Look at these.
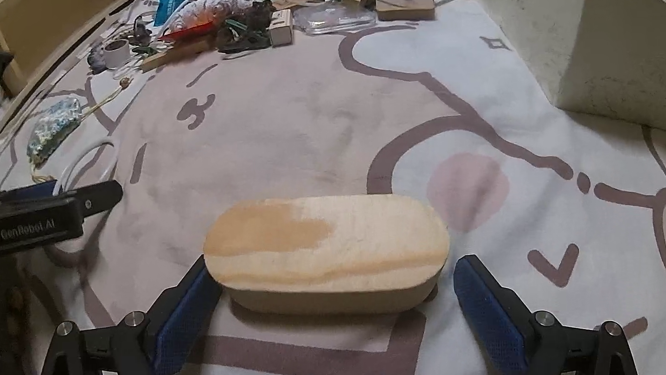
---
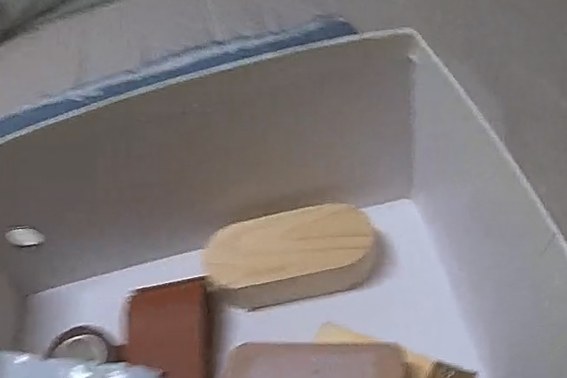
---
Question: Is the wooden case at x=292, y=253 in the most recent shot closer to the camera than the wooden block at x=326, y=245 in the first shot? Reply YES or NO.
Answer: NO

